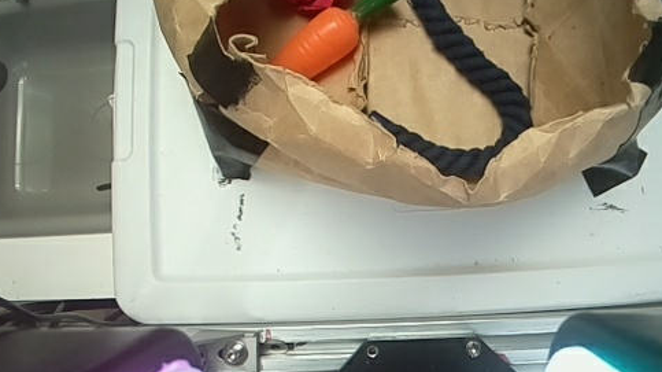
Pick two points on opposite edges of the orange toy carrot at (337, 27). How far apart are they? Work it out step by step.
Actual size ≈ 2.9 cm
Edges: (322, 11), (356, 47)
Size in the image = sqrt((356 - 322)^2 + (47 - 11)^2) = 50 px
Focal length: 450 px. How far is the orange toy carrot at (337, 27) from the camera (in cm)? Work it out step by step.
Depth = focal length * actual size / size in the image = 450 * 2.9 / 50 = 26.1 cm
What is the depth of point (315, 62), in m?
0.269
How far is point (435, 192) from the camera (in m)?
0.159
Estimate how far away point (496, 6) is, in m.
0.287
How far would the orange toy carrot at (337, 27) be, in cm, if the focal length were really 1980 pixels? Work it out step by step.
Depth = focal length * actual size / size in the image = 1980 * 2.9 / 50 = 114.8 cm
